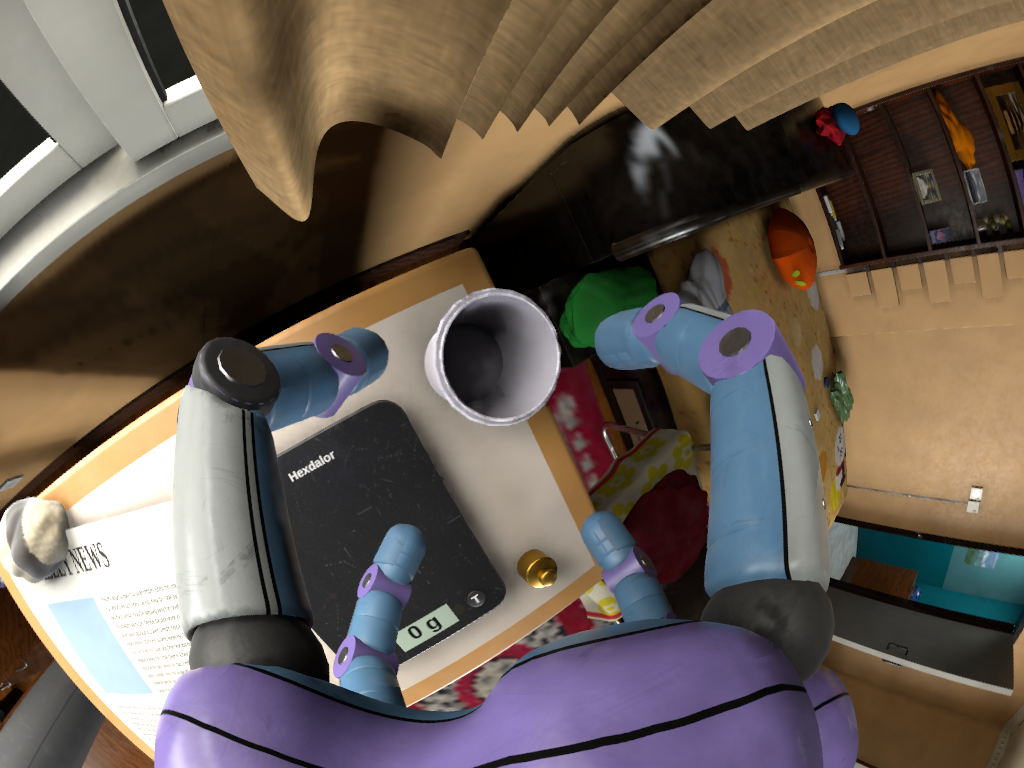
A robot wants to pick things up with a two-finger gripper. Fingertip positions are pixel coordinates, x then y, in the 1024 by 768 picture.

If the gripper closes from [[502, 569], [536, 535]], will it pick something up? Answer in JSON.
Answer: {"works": false, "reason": "misses"}

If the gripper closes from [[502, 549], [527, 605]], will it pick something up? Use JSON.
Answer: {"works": false, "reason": "slips"}

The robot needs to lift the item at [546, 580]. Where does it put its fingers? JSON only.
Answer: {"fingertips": [[515, 586], [552, 545]]}

